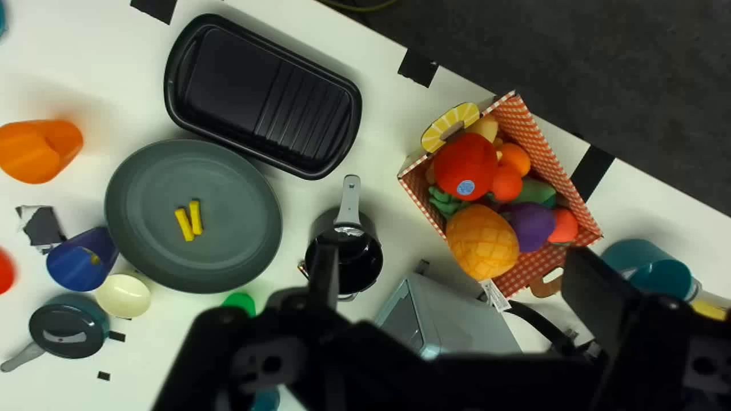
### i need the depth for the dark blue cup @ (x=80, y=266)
584 mm.

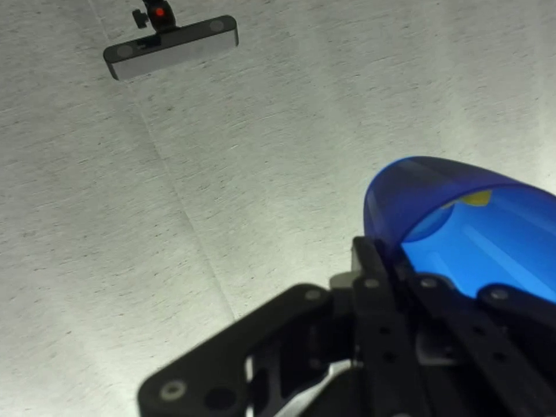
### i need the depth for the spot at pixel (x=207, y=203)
1127 mm.

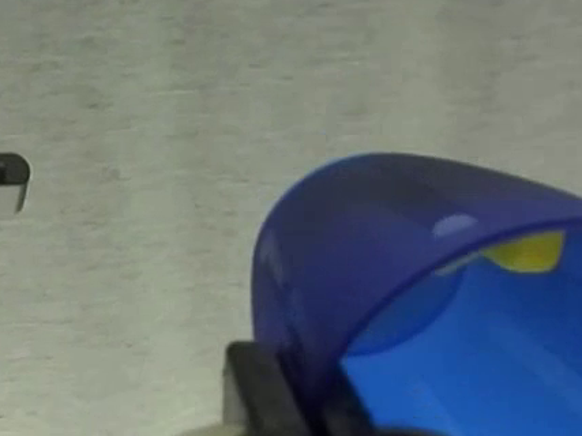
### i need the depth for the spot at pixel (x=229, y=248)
1238 mm.

